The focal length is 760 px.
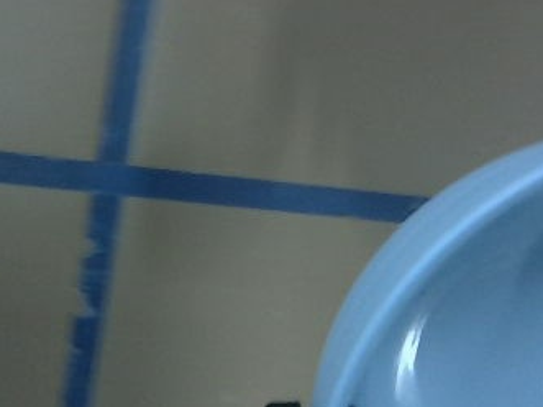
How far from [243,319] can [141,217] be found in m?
0.05

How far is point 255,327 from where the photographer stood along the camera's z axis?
10.22 inches

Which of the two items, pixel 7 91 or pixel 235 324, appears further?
pixel 235 324

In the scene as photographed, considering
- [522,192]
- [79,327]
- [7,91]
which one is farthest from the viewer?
[79,327]

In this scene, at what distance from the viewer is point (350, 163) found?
0.25m

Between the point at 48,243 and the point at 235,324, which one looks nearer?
the point at 48,243

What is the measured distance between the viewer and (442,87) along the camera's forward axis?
0.25 metres

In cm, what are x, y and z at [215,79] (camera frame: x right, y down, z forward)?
(-1.7, -3.8, 23.4)

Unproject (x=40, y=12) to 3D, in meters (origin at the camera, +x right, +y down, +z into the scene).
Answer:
(-0.067, -0.055, 0.217)

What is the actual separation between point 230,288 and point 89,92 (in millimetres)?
79

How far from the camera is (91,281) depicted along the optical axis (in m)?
0.24

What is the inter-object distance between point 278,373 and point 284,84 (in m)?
0.10

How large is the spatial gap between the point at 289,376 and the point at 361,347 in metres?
0.12

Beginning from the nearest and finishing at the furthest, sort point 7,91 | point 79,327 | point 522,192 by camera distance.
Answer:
1. point 522,192
2. point 7,91
3. point 79,327

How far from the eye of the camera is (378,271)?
17.3 centimetres

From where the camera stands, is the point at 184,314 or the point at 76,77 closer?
the point at 76,77

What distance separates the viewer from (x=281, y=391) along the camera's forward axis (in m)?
0.27

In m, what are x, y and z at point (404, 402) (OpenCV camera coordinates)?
(0.032, 0.049, 0.186)

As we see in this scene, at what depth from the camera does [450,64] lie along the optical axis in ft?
0.82

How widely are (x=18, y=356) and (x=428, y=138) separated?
0.499ft

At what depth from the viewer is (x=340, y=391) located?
0.15 meters

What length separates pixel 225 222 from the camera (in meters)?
0.25

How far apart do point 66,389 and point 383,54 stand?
0.15 meters
